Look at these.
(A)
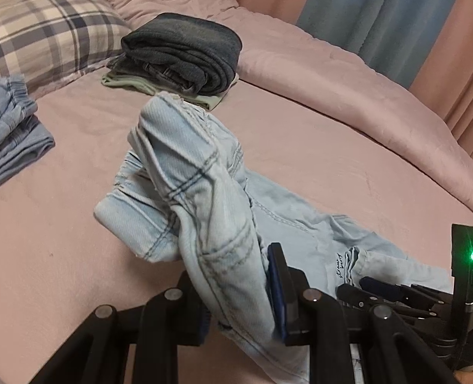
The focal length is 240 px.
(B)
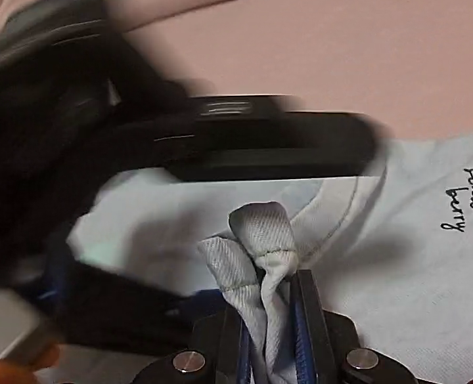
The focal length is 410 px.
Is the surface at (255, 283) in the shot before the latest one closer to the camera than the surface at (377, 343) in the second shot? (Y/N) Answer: Y.
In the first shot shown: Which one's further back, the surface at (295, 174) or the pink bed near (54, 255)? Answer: The surface at (295, 174).
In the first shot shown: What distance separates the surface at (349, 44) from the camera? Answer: Approximately 95.1 centimetres.
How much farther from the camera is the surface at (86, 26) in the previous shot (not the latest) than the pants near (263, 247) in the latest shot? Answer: 19.6 centimetres.
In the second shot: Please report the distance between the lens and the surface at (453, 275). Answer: Approximately 13.2 centimetres.
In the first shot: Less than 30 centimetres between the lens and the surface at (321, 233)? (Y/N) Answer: Y.
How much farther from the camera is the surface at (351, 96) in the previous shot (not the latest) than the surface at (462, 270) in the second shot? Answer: 34.7 centimetres.
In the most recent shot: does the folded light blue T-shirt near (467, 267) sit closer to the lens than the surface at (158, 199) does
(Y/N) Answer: Y.
